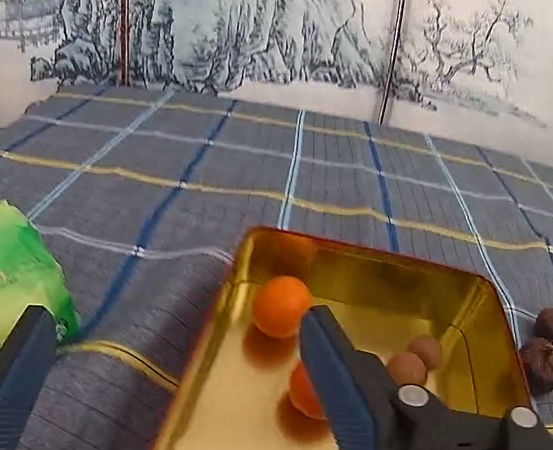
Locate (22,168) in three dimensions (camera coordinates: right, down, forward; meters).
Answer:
(-0.257, -0.057, 0.370)

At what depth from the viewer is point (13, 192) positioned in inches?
13.09

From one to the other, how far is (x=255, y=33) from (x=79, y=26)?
32.7cm

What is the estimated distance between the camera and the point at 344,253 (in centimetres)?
27.0

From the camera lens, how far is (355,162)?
0.505 meters

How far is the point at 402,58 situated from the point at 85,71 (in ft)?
1.977

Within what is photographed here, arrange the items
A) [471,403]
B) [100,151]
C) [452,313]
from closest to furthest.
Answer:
1. [471,403]
2. [452,313]
3. [100,151]

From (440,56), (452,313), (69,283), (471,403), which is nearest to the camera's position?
(471,403)

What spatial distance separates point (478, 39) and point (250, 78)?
1.494ft

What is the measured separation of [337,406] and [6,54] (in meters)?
0.869

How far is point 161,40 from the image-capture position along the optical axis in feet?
2.234

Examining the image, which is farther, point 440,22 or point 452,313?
point 440,22

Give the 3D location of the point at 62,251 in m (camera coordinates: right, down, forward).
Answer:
(-0.157, 0.022, 0.282)

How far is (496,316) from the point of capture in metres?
0.242

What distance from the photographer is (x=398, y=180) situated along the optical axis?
1.591 feet

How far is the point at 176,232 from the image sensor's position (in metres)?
0.328

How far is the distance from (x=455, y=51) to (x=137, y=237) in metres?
0.688

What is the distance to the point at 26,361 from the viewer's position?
8.1 cm

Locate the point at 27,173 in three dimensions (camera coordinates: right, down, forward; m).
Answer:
(-0.246, -0.051, 0.364)

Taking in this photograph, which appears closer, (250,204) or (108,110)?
(250,204)

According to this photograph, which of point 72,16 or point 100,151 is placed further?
point 72,16

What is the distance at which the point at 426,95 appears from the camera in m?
0.754
